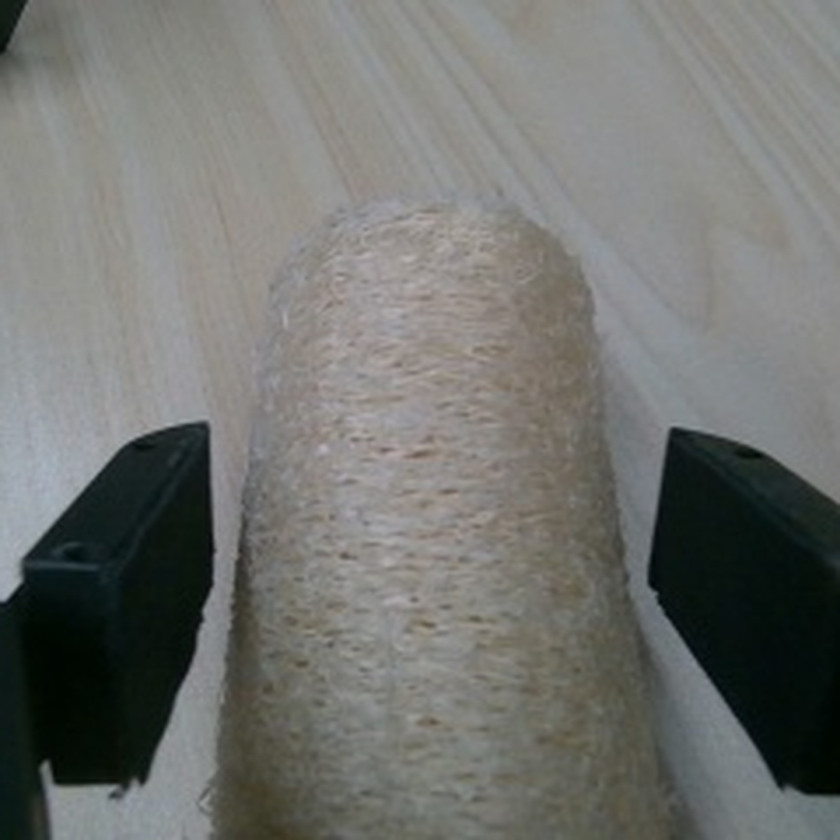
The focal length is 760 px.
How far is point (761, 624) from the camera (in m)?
0.07
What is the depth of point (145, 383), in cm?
13.8
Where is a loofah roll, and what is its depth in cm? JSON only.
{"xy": [435, 708], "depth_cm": 6.8}
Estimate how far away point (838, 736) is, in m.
0.07
